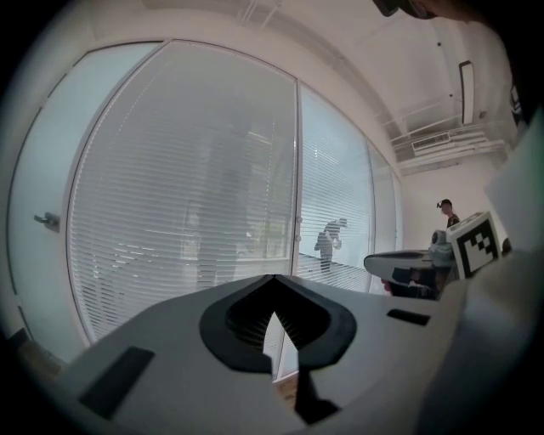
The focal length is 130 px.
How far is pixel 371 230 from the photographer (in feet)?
3.513

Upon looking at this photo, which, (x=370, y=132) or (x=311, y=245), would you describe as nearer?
(x=311, y=245)

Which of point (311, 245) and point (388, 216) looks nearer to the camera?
point (311, 245)

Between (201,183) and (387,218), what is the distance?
1.977m

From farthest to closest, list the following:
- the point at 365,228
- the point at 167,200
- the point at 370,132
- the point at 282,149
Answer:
the point at 370,132 > the point at 365,228 > the point at 282,149 > the point at 167,200

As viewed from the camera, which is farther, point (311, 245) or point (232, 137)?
point (311, 245)

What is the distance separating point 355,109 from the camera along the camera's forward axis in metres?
1.213

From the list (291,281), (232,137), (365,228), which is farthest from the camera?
(365,228)

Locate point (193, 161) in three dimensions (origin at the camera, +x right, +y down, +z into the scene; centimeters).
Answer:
(-30.1, -20.8, 42.0)

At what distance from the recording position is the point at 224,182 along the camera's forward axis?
19.02 inches

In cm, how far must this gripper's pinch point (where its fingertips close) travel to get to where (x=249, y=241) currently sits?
43.0

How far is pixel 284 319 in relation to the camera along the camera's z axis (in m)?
0.088

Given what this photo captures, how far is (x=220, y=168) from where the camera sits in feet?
1.552

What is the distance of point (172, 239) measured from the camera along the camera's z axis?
1.246 ft

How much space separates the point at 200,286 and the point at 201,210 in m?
0.291

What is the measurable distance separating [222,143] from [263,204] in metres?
0.320

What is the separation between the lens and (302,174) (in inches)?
26.04

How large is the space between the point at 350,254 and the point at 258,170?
0.884 m

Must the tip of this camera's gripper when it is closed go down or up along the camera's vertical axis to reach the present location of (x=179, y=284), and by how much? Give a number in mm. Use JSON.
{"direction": "down", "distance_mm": 196}

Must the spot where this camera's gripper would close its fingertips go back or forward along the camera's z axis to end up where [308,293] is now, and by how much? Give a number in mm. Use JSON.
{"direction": "back", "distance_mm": 37}

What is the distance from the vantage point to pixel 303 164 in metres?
0.675

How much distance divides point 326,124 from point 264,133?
619mm

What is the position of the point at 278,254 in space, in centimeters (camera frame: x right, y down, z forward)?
(2.6, 17.7, 58.2)

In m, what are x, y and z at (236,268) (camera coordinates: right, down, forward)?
(-0.146, 0.209, 0.488)

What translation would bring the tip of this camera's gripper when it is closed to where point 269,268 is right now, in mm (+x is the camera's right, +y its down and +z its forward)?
(-21, 185, 448)

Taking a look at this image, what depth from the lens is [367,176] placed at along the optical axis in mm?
1104

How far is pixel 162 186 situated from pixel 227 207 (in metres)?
0.253
